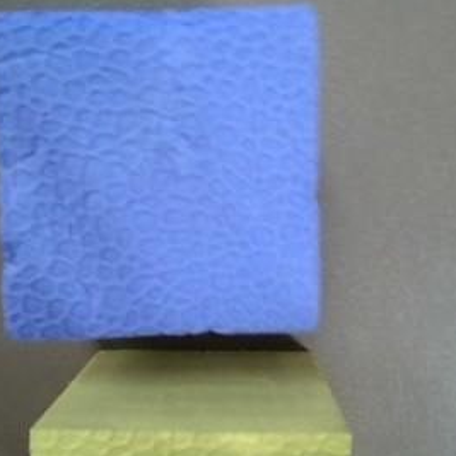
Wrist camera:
**What's the minimum gripper opening that fits around the purple-blue matte foam cube seen at (157, 132)?
a) 5.6 centimetres b) 2.9 centimetres**
a

**What's the z-distance of the purple-blue matte foam cube seen at (157, 132) from the camera?
a) 11.6 centimetres b) 18.2 centimetres**
a

